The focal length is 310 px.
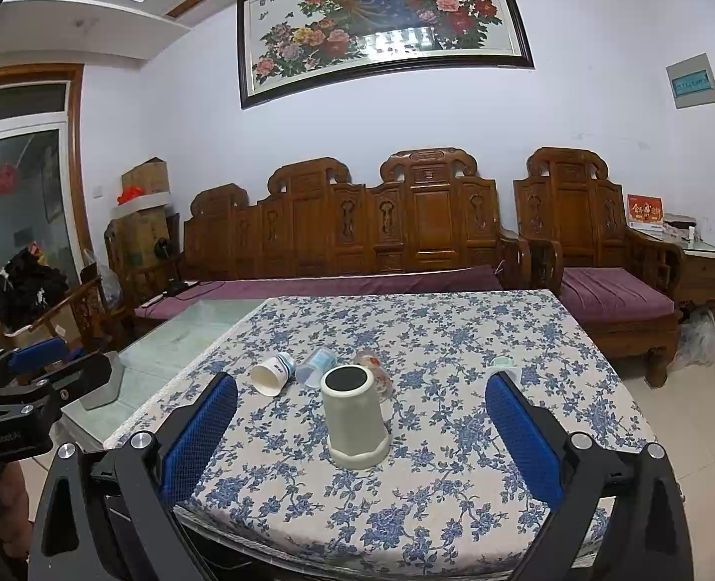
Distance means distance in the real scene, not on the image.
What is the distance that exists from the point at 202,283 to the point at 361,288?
1215 millimetres

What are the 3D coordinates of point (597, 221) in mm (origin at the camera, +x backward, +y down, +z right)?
(-1264, -375, 1303)

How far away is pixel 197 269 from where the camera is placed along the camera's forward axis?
80.07 inches

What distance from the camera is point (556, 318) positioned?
0.685 m

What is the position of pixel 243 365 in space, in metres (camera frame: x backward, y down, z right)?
(-0.684, 0.178, -0.274)

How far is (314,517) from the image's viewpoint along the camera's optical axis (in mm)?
304

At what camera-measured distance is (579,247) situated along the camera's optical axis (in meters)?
1.325

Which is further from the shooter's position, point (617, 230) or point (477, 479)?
point (617, 230)

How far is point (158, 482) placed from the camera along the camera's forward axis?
5.8cm

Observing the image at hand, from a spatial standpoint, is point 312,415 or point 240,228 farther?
point 240,228

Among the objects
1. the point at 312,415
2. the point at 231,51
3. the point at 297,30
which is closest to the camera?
the point at 312,415

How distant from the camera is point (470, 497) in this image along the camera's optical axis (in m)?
0.302

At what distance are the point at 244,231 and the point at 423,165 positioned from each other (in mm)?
1181

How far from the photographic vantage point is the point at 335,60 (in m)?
1.443

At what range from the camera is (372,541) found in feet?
0.873

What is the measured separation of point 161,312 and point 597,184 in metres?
2.507

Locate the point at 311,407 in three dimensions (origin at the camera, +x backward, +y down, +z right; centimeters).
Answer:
(-52.1, 21.0, -8.3)

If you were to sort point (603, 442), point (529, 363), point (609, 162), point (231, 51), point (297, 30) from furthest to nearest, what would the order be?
1. point (231, 51)
2. point (297, 30)
3. point (609, 162)
4. point (529, 363)
5. point (603, 442)

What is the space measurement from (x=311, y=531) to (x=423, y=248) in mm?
1450

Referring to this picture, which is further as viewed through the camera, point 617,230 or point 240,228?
point 240,228

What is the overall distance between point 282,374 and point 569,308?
98.2cm

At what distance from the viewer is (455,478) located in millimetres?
337

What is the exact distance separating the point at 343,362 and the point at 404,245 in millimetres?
1066
